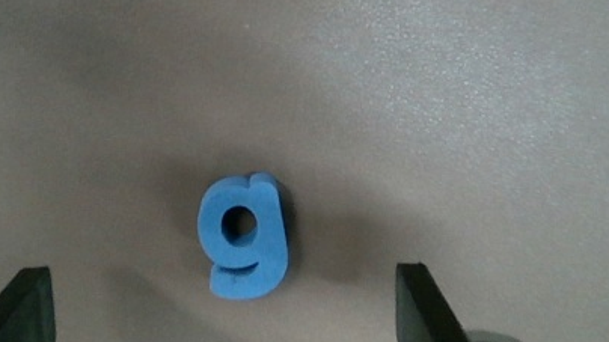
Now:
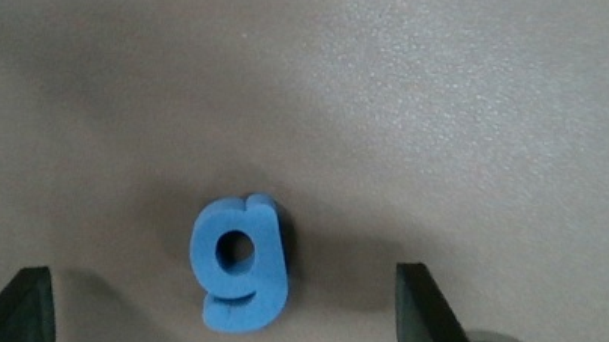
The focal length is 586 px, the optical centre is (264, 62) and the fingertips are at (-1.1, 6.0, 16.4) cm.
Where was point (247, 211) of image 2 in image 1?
[251, 188]
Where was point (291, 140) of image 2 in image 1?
[291, 123]
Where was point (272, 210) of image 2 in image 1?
[273, 187]
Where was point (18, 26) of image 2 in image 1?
[38, 18]
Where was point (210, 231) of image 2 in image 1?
[216, 206]
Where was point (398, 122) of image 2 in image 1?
[390, 106]
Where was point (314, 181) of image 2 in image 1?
[312, 161]
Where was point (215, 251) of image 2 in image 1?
[220, 225]
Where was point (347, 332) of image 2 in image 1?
[343, 299]
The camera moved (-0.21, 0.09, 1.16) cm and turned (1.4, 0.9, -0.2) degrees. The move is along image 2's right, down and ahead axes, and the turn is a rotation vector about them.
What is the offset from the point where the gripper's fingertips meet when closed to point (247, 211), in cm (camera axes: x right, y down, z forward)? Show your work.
In image 1: (251, 188)
Lens distortion: small
Without the rotation = (251, 188) rotated by (-1.4, -0.9, 0.2) degrees = (241, 203)
Disparity in y = 203 - 211 = -8 px, too small to triangulate
Estimated depth ≈ 14.7 cm
Right of the camera = (x - centre x) * depth / focal length = (247 - 264) * 14.7 / 586 = -0.4 cm
Down from the camera = (y - centre y) * depth / focal length = (211 - 62) * 14.7 / 586 = 3.7 cm
Offset = (right, down, depth) - fingertips = (-0.4, 3.7, 14.7) - (-1.1, 6.0, 16.4) = (0.7, -2.3, -1.7) cm
Between the fingers? no
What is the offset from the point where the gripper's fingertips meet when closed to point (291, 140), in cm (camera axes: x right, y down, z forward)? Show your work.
In image 1: (291, 123)
Lens distortion: small
Without the rotation = (291, 123) rotated by (-1.4, -0.9, 0.2) degrees = (282, 138)
Disparity in x = 282 - 291 = -9 px, too small to triangulate
Estimated depth ≈ 15.2 cm
Right of the camera = (x - centre x) * depth / focal length = (291 - 264) * 15.2 / 586 = 0.7 cm
Down from the camera = (y - centre y) * depth / focal length = (140 - 62) * 15.2 / 586 = 2.0 cm
Offset = (right, down, depth) - fingertips = (0.7, 2.0, 15.2) - (-1.1, 6.0, 16.4) = (1.8, -4.0, -1.2) cm
Between the fingers? no
